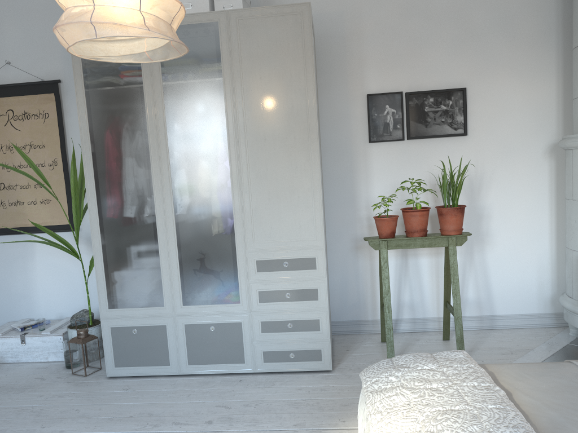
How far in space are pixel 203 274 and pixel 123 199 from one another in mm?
1319

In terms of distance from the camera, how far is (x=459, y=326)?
10.1ft

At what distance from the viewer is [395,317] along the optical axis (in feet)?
12.3

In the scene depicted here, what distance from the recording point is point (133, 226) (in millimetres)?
5902

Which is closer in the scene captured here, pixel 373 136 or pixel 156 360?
pixel 156 360

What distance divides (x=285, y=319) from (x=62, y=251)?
1979 millimetres

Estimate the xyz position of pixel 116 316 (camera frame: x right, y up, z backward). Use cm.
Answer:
(-108, -57, -313)

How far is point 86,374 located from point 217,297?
6.88 ft

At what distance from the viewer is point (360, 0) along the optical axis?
11.5 feet

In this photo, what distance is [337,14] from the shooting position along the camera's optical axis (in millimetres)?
3523

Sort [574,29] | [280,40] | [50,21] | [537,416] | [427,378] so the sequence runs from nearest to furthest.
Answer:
[537,416], [427,378], [280,40], [574,29], [50,21]

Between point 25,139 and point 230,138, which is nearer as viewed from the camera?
point 230,138

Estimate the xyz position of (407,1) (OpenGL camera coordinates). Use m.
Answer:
(0.82, 1.56, -3.47)

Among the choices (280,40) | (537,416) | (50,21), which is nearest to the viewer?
(537,416)

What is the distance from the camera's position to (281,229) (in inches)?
118

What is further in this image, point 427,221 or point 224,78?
point 427,221

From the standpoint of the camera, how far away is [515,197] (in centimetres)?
357

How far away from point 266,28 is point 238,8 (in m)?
0.19

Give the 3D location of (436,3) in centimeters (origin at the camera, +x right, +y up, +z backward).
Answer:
(102, 154, -346)

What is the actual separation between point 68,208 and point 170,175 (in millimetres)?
1288

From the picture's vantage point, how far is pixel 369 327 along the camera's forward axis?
3.73 metres

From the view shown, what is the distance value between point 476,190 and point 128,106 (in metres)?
4.25

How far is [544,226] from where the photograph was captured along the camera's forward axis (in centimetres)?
357
